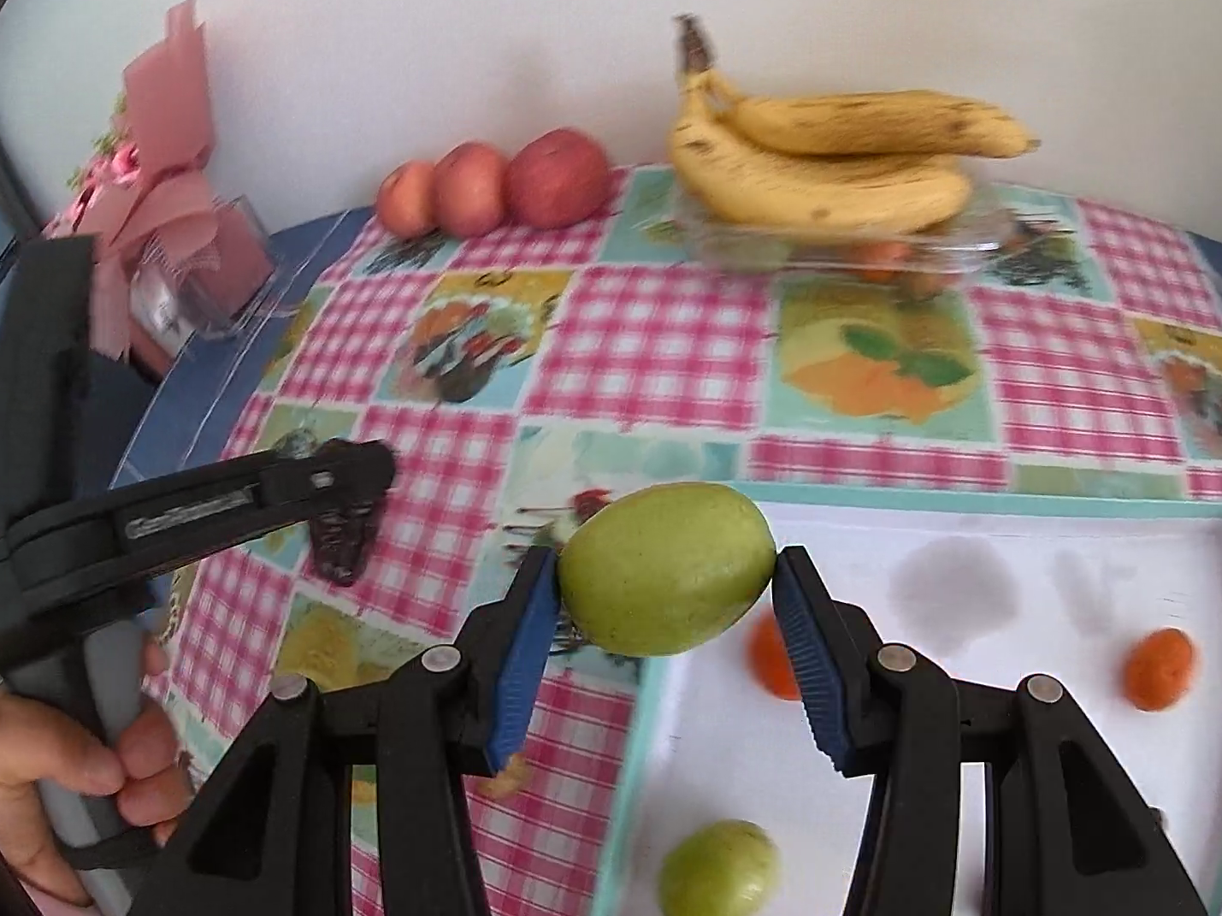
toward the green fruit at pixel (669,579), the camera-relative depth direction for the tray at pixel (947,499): closer
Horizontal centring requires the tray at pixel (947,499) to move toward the left.
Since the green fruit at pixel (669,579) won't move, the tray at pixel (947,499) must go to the left in the image to meet it.
